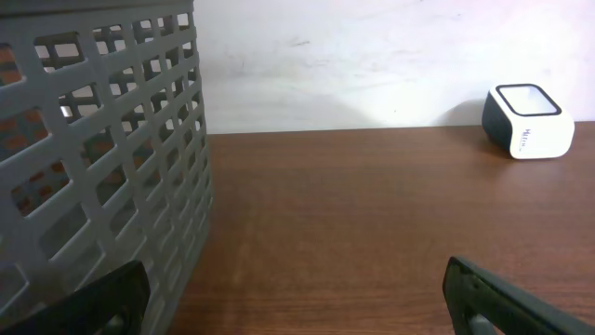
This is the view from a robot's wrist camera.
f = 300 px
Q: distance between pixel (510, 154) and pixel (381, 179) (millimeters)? Roughly 215 millimeters in a straight line.
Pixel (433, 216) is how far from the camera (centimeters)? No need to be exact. Roughly 37 centimeters from the viewpoint.
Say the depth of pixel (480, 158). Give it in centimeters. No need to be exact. Maybe 48 centimeters.
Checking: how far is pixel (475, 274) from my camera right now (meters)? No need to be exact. Somewhere near 0.08 meters.
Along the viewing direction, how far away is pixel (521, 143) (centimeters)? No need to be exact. Its depth is about 46 centimeters.
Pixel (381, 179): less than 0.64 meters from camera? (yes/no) yes
